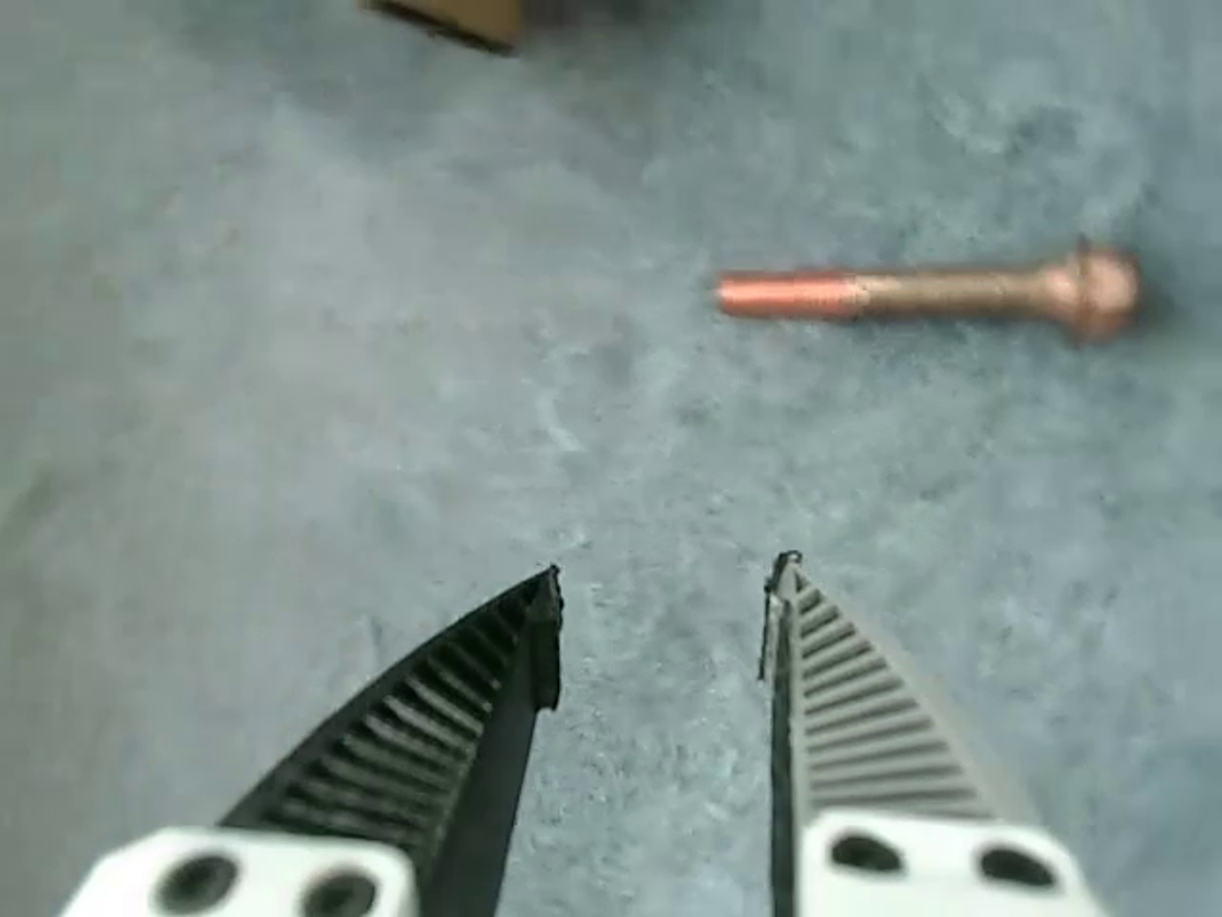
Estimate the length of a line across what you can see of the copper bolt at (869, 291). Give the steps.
Physical span: about 7.6 cm
Edges: (718, 291), (1138, 291)
Span in pixels = 1138 - 718 = 420 px
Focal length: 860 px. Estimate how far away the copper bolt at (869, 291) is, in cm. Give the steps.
Depth = focal length * physical span / span in pixels = 860 * 7.6 / 420 = 15.6 cm
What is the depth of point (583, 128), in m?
0.193
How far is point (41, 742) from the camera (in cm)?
33.3
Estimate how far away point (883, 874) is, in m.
0.075
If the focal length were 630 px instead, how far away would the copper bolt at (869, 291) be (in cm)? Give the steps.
Depth = focal length * physical span / span in pixels = 630 * 7.6 / 420 = 11.4 cm
